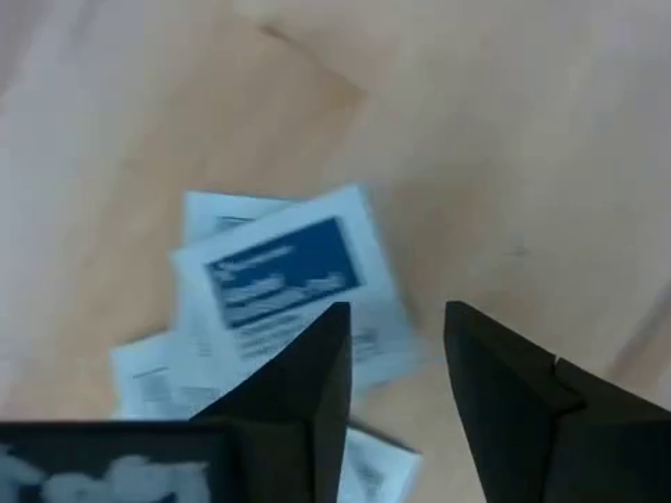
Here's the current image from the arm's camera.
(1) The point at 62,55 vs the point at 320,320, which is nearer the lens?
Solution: point at 320,320
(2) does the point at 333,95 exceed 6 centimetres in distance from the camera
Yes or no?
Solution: Yes.
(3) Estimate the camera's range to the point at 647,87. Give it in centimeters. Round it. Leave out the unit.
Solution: 10
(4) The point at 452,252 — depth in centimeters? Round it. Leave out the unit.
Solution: 11
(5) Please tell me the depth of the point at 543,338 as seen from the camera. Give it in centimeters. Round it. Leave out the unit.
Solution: 11
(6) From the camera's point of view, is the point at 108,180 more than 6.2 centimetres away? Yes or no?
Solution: Yes.
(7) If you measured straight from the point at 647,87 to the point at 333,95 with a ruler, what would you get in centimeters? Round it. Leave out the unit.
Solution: 8
